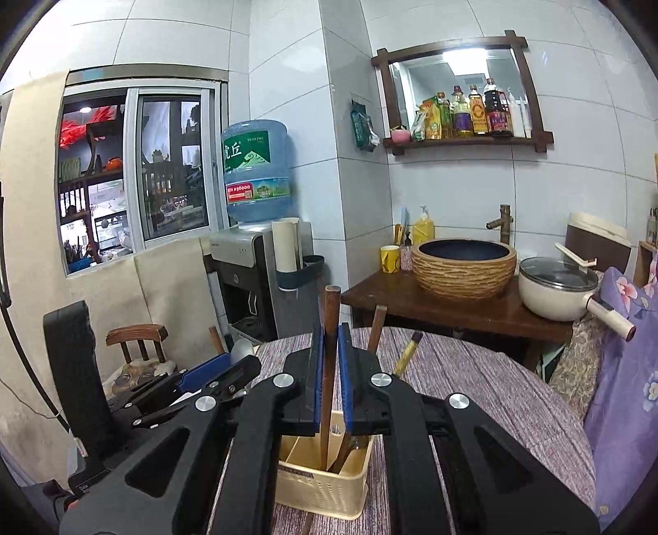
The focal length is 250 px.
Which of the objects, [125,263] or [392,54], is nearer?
[125,263]

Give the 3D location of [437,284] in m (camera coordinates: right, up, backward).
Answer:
(0.325, -0.056, -0.711)

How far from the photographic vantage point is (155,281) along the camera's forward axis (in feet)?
2.656

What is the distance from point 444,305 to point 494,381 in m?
0.351

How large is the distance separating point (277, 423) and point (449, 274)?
0.700 meters

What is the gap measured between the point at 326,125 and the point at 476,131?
0.583m

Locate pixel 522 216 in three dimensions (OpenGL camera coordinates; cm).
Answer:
(78.5, 20.1, -79.7)

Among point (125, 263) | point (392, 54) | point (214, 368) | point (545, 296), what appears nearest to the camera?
point (214, 368)

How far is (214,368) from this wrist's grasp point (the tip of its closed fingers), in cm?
12.9

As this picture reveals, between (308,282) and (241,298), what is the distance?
0.354 m

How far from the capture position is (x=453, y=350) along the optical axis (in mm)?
492

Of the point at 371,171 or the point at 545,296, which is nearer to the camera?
the point at 545,296

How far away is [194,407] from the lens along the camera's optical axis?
6.2 centimetres

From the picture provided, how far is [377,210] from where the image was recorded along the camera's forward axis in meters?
1.062

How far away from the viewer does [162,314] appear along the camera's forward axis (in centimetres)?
83.3

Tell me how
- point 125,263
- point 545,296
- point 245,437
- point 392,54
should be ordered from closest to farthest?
point 245,437, point 545,296, point 125,263, point 392,54

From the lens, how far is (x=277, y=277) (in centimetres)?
84.8

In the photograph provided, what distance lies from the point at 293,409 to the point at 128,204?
3.338 feet

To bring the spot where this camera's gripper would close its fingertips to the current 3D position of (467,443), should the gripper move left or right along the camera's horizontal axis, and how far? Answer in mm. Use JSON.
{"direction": "right", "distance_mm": 37}

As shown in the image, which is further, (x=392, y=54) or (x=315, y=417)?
(x=392, y=54)

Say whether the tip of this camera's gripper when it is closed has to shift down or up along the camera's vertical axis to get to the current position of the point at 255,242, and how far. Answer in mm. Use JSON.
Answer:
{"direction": "up", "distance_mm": 113}

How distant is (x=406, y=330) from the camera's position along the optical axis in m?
0.603

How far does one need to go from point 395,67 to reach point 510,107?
1.973 ft

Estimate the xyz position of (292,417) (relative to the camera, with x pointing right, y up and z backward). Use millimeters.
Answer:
(-11, -46, -67)

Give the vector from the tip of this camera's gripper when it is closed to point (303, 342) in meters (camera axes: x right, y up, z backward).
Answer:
(-0.064, -0.151, -0.471)

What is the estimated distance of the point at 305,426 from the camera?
0.214ft

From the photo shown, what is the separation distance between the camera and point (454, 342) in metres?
0.524
